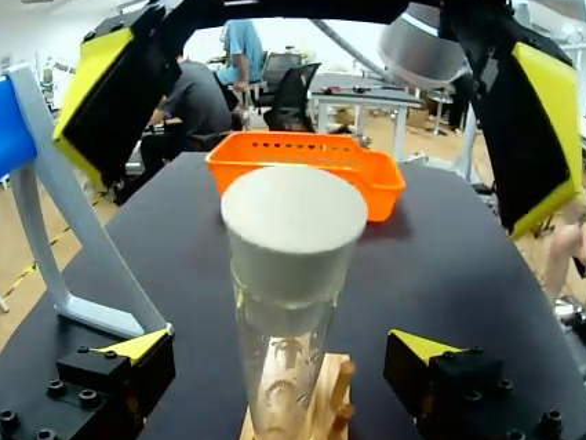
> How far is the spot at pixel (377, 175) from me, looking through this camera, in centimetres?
Relative to the camera, the spot at pixel (377, 175) sits at a depth of 52.4 centimeters.
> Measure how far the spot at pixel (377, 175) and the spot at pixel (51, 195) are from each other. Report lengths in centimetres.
Straight-line distance, the spot at pixel (377, 175) to the spot at pixel (51, 195): 49.6 centimeters.
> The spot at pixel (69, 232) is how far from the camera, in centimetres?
Along the camera's viewing axis, the spot at pixel (69, 232) is 167.8 centimeters out.
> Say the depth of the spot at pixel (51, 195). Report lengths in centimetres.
The image puts the spot at pixel (51, 195) at a depth of 16.0 centimeters.
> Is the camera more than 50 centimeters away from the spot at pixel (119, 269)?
no
